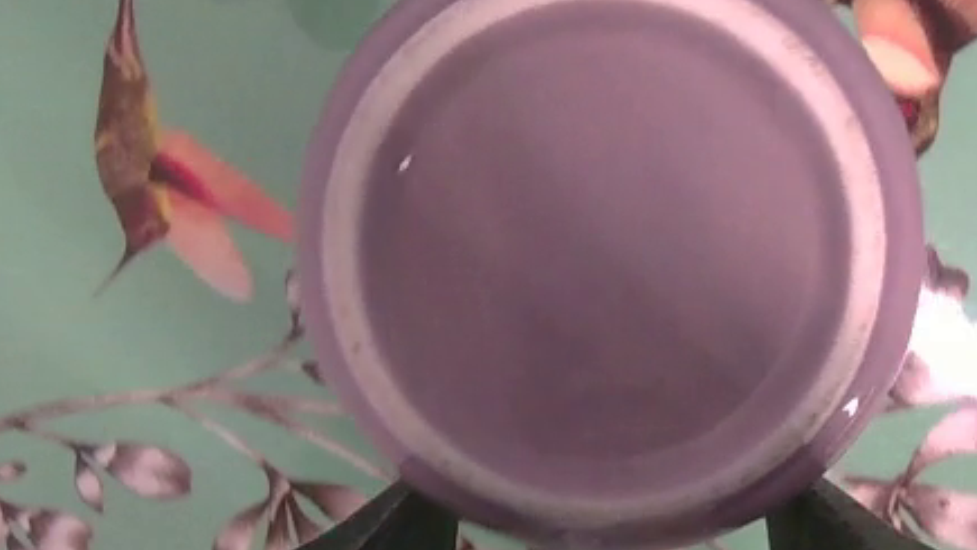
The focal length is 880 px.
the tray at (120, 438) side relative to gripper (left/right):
left
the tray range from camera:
0.210 metres
